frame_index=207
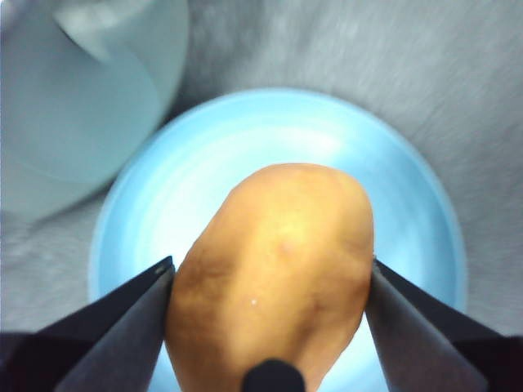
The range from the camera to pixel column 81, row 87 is 0.16 m.
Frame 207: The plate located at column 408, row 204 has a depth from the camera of 0.21 m.
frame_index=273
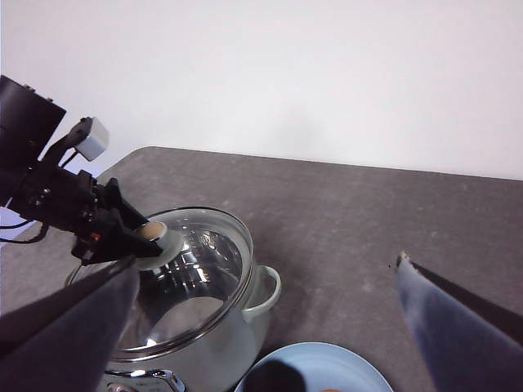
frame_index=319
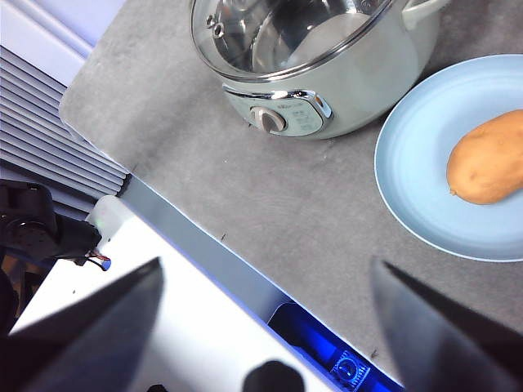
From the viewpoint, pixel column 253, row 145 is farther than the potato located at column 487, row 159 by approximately 0.19 m.
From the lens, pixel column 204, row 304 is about 0.46 m away.
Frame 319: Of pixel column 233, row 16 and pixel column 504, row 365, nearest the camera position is pixel column 504, row 365.
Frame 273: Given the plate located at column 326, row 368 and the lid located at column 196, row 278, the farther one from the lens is the lid.
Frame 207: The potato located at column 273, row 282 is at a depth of 0.09 m.
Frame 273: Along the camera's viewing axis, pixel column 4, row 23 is 1.03 m out.
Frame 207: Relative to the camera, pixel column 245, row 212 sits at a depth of 0.10 m.
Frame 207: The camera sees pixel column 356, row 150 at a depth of 0.23 m.
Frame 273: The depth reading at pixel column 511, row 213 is 0.64 m.
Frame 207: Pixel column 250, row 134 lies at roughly 0.23 m from the camera.
